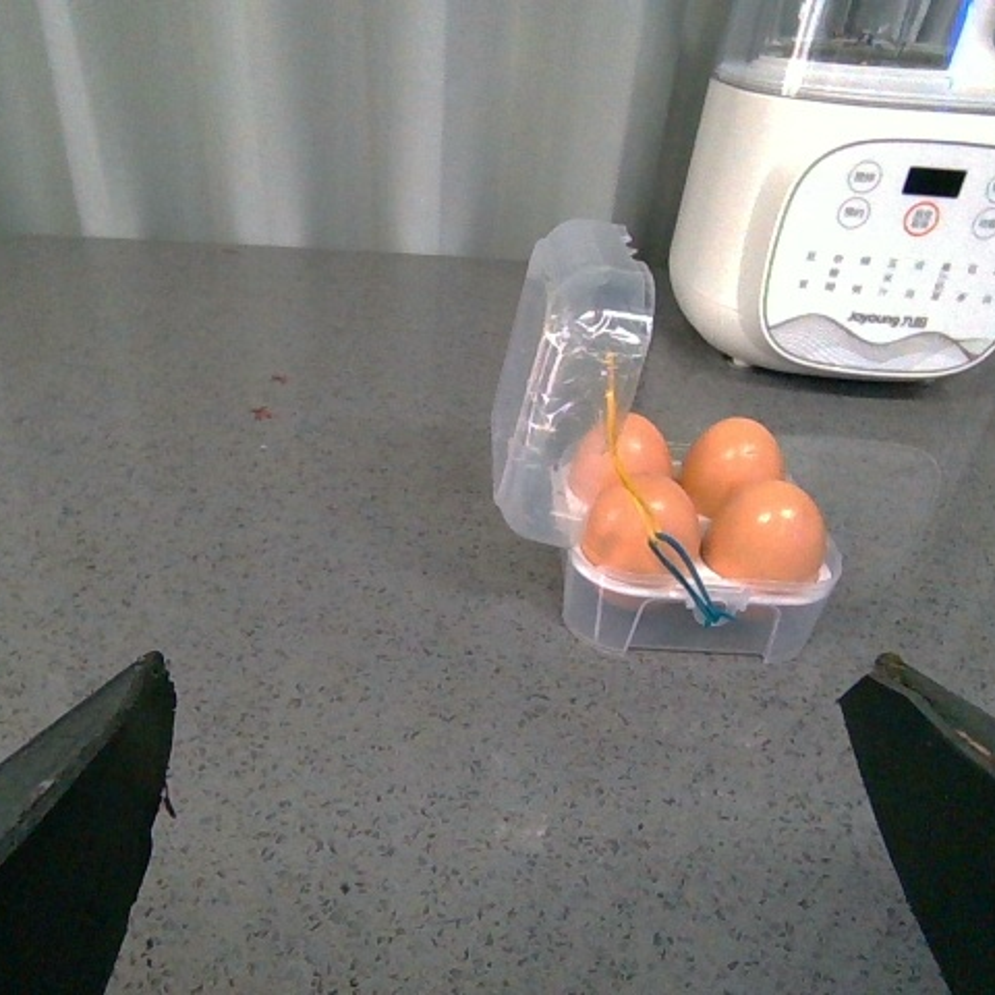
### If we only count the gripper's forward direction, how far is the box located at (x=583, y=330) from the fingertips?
16.0 cm ahead.

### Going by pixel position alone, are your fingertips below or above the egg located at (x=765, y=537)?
In the photo, the fingertips are below the egg located at (x=765, y=537).

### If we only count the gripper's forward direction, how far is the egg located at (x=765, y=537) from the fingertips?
16.9 cm or so.

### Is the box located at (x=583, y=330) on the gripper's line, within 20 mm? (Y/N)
N.

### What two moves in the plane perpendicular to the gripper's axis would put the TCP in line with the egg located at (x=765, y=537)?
Move the gripper 10.8 cm right and 8.5 cm down.

